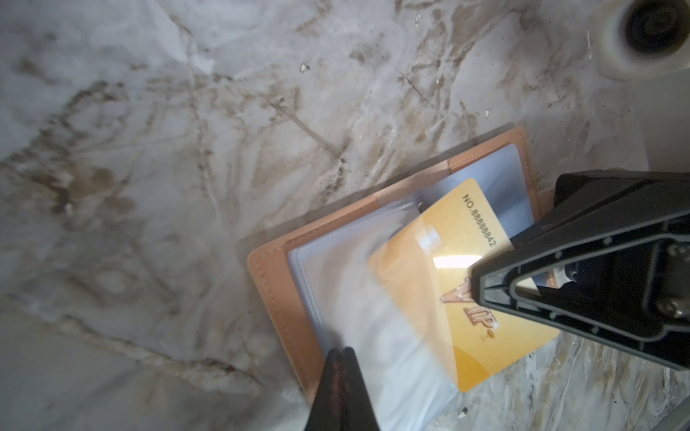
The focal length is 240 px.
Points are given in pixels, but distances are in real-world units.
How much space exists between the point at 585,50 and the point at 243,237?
240 mm

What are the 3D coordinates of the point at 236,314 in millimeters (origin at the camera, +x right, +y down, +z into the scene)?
(-39, 32, 91)

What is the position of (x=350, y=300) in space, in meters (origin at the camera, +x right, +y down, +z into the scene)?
(0.004, 0.030, 0.102)

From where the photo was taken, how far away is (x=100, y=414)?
0.08 metres

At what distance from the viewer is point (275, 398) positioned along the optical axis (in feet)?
0.32

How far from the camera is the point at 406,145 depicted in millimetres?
115

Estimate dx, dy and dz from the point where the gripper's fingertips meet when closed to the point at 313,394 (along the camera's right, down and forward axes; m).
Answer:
(-0.011, 0.016, 0.006)

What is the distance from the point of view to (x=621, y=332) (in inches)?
3.70

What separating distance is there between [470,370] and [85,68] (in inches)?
7.12

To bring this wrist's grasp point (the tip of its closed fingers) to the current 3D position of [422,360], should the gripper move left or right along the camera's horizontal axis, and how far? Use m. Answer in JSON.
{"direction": "right", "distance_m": 0.038}

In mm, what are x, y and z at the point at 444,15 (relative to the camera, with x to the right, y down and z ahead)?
(51, -96, 120)

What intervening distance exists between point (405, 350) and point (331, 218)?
6.5 centimetres

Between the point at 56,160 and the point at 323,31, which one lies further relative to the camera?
the point at 323,31

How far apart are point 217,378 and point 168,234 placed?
2.06 inches

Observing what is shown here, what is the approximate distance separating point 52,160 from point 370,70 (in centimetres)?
11.3

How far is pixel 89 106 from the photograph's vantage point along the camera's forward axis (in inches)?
2.90

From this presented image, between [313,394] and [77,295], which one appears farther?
[313,394]

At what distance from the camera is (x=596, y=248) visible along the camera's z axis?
0.300ft

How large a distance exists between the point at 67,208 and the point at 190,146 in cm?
3.8

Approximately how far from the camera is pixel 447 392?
120 millimetres

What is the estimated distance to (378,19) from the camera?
4.21 inches

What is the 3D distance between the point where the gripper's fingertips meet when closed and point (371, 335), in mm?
17

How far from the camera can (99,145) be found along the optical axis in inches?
2.94

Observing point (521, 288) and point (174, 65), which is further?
point (521, 288)

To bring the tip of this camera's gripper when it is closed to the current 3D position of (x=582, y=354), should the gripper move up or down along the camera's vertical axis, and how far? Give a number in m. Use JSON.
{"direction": "down", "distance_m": 0.037}
